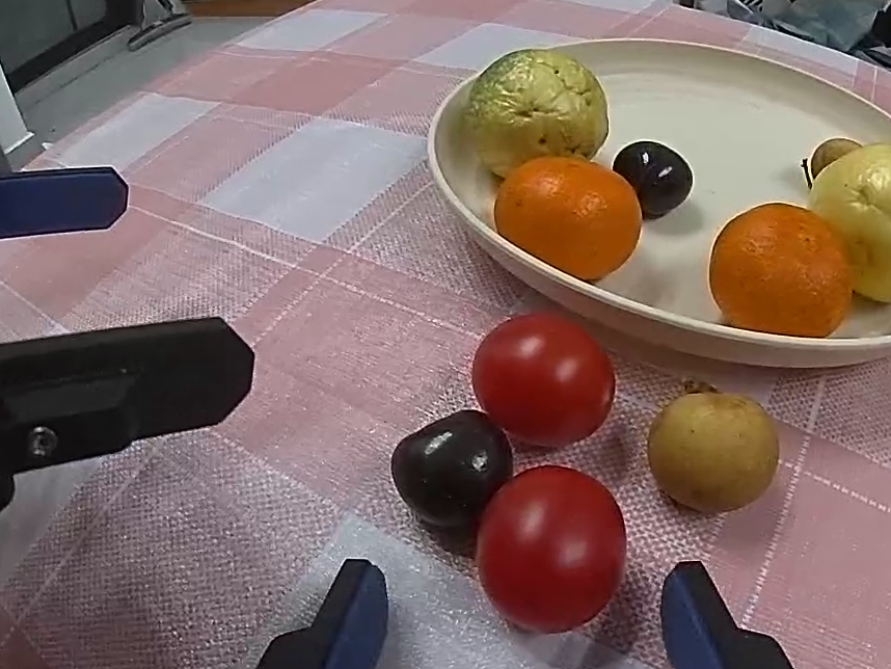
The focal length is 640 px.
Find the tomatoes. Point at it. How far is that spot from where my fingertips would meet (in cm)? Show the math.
Where the fingertips would meet: pixel (527, 596), depth ≈ 12.9 cm
Tomatoes: pixel (550, 549), depth ≈ 10.7 cm
Forward = object depth - fingertip depth = 10.7 - 12.9 = -2.2 cm
Right of the fingertips ≈ 0.4 cm
Down from the fingertips ≈ -1.5 cm
Total distance = sqrt(forward^2 + right^2 + down^2) = sqrt((-2.2)^2 + 0.4^2 + (-1.5)^2) = 2.7 cm
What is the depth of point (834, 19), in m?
1.21
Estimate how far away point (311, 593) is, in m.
0.13
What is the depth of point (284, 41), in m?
0.33
